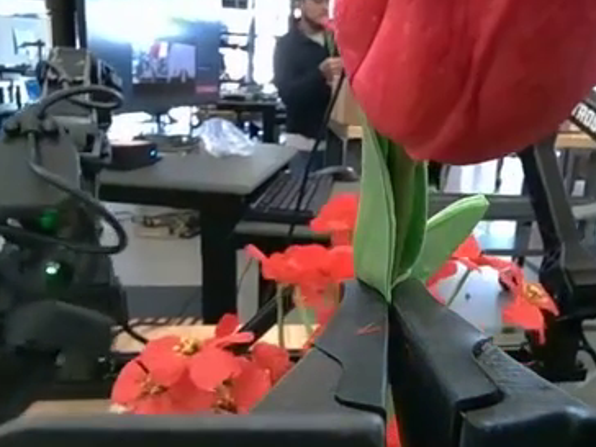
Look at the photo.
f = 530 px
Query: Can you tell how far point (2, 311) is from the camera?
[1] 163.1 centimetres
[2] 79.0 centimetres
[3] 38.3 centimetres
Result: 3
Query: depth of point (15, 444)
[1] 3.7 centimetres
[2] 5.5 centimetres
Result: 1
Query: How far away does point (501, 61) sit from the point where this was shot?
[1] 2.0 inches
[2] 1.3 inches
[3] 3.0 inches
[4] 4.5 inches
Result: 3
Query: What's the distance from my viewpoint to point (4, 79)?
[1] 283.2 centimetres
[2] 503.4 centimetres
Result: 2
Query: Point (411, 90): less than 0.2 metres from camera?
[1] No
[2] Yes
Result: 2
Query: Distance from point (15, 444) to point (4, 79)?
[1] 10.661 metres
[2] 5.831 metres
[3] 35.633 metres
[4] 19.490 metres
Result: 2
